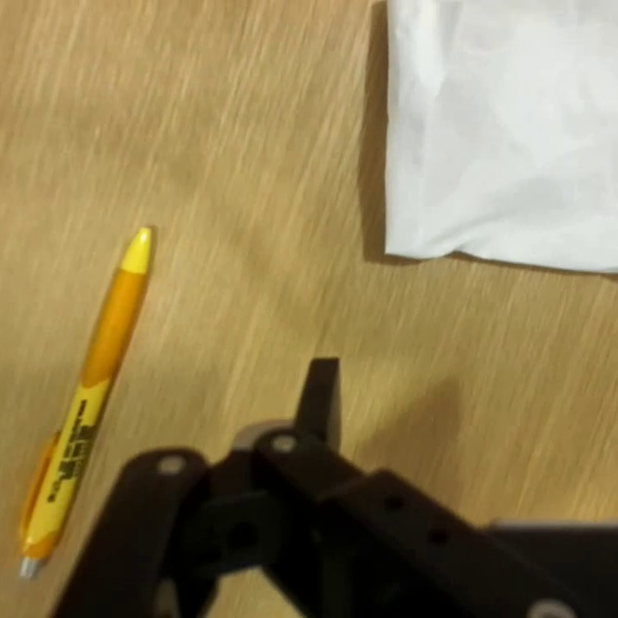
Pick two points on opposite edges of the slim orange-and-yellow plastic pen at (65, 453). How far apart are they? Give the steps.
Actual size ~ 14.1 cm
Edges: (22, 576), (147, 227)
Apparent size = sqrt((147 - 22)**2 + (576 - 227)**2) = 371 px
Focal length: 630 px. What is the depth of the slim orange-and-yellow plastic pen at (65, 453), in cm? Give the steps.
Distance from the camera = focal length * actual size / apparent size = 630 * 14.1 / 371 = 23.9 cm
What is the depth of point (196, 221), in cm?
23.3
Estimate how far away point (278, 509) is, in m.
0.112
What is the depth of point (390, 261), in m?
0.245
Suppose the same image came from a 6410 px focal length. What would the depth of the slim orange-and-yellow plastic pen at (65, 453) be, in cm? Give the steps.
Distance from the camera = focal length * actual size / apparent size = 6410 * 14.1 / 371 = 243.6 cm
